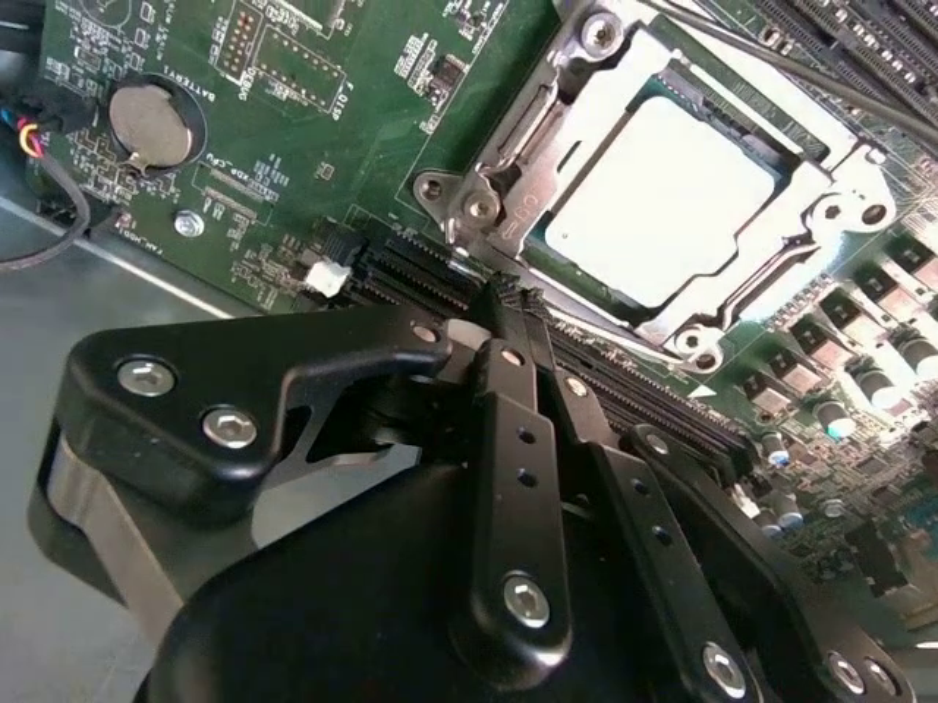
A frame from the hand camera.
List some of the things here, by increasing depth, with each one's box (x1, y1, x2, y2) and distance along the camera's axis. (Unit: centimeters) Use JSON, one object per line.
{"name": "black memory slot", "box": [793, 0, 938, 124], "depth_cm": 12.0}
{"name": "black memory slot", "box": [758, 0, 890, 101], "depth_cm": 12.2}
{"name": "green motherboard", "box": [41, 0, 938, 579], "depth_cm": 14.1}
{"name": "black cable", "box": [0, 154, 91, 274], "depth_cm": 14.6}
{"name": "silver capacitor", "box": [898, 338, 938, 381], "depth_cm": 15.7}
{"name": "black memory slot", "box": [378, 236, 479, 300], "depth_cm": 15.9}
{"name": "black memory slot", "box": [372, 258, 466, 316], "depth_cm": 16.0}
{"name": "black memory slot", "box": [363, 268, 459, 318], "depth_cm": 16.1}
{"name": "black memory slot", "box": [334, 281, 406, 308], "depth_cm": 16.2}
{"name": "silver capacitor", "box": [856, 369, 903, 410], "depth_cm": 16.2}
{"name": "silver capacitor", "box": [813, 401, 857, 439], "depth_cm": 17.1}
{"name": "black memory slot", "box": [551, 330, 747, 454], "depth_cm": 18.0}
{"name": "silver capacitor", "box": [761, 432, 790, 467], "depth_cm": 18.2}
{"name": "silver capacitor", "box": [771, 491, 805, 530], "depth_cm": 19.6}
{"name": "silver capacitor", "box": [821, 498, 847, 518], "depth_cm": 20.1}
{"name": "silver capacitor", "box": [753, 508, 783, 538], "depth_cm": 20.2}

